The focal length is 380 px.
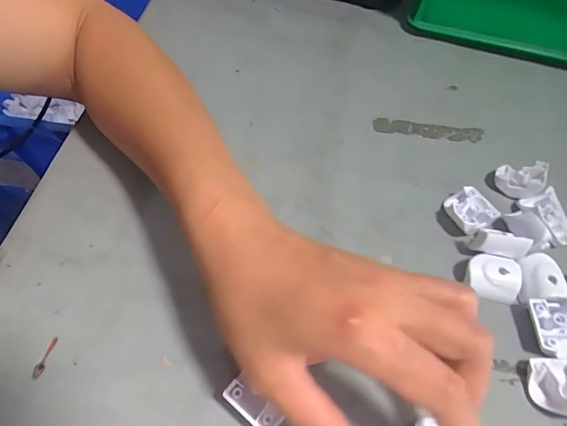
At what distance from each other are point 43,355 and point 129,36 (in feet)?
0.666

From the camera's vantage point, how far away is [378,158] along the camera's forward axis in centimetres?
30.3

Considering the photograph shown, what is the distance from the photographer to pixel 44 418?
0.187 m

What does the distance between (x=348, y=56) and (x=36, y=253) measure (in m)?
0.307

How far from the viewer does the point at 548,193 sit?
0.272 metres

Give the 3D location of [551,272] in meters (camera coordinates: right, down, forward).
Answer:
(0.167, 0.037, 0.234)

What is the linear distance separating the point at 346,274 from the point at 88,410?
0.150 meters

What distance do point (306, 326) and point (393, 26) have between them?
383 mm

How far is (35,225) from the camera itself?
0.244 meters

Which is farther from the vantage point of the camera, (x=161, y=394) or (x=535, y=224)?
(x=535, y=224)

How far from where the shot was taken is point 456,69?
36.6cm

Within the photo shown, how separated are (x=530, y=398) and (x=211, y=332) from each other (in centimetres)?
18.2

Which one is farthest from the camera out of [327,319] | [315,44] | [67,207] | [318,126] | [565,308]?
[315,44]

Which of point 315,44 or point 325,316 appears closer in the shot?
point 325,316

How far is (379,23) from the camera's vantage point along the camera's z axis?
415 millimetres

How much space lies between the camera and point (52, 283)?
0.228 meters

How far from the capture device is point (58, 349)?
0.206 m

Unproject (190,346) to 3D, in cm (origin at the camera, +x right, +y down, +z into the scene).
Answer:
(-5.3, 7.6, 21.3)

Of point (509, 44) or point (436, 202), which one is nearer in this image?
point (436, 202)

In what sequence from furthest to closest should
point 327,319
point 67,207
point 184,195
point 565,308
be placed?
1. point 67,207
2. point 565,308
3. point 184,195
4. point 327,319

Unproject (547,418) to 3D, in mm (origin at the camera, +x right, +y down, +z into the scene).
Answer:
(143, 111, 202)

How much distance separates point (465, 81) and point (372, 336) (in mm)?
310

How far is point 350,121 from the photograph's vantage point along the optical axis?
0.322m
